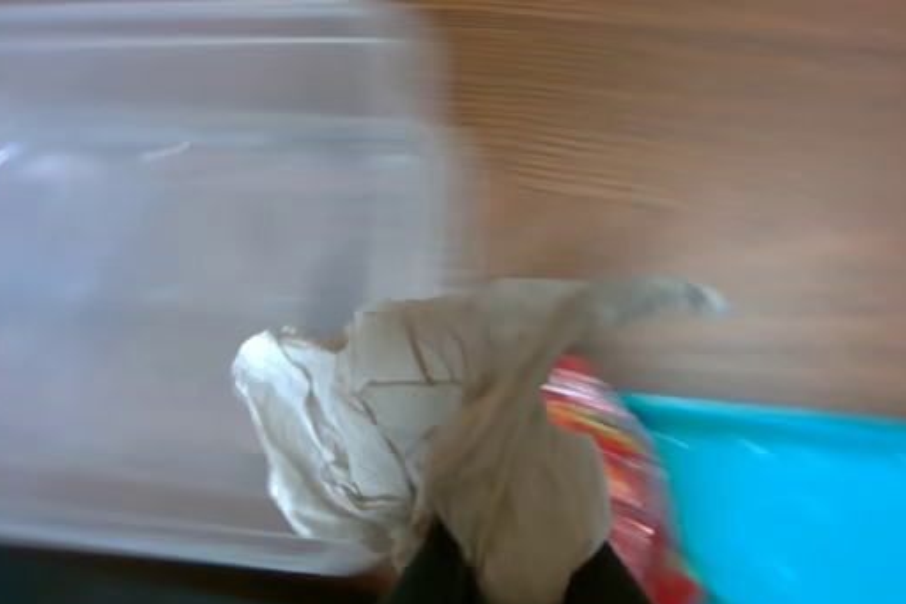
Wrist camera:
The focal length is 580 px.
How far left or right should I steer the arm to line up with the teal tray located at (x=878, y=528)? Measure in mm. A rough figure will do. Tell me briefly. Answer: 156 millimeters right.
What is the depth value of the teal tray? Measure in mm. A rough figure will do. Tell me briefly. Answer: Roughly 248 millimeters.
